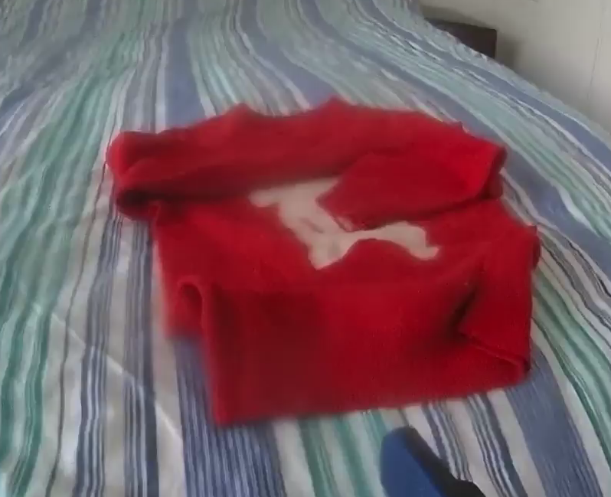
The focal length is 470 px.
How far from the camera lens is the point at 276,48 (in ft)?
3.263

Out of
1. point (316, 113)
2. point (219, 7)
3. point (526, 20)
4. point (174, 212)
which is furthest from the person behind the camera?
point (526, 20)

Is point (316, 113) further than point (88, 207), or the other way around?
point (316, 113)

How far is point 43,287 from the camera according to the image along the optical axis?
0.314 m

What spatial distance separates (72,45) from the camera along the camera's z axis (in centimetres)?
109.0

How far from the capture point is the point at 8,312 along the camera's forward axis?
11.33 inches

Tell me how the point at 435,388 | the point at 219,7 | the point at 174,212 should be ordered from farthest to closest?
the point at 219,7 > the point at 174,212 > the point at 435,388

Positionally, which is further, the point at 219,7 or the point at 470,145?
the point at 219,7

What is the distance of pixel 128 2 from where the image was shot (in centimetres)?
132.0

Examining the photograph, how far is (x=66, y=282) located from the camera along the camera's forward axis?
32.1 cm

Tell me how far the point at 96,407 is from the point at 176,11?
1.394 meters

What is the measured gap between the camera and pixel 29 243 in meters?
0.357

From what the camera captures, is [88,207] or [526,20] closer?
[88,207]

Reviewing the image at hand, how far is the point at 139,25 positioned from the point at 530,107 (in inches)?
42.25

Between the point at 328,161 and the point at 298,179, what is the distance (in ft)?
0.130

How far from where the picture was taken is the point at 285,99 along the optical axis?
65.1 centimetres

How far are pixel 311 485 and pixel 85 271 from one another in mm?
235

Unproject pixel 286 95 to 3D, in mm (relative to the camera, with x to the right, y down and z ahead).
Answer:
(-19, -222, 665)

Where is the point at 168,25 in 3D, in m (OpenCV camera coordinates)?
(-0.355, -0.655, 1.225)

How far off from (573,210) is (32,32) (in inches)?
58.70

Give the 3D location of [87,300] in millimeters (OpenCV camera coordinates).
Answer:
(-153, 36, 306)

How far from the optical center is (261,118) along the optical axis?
56.8 centimetres

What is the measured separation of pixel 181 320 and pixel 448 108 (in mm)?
555
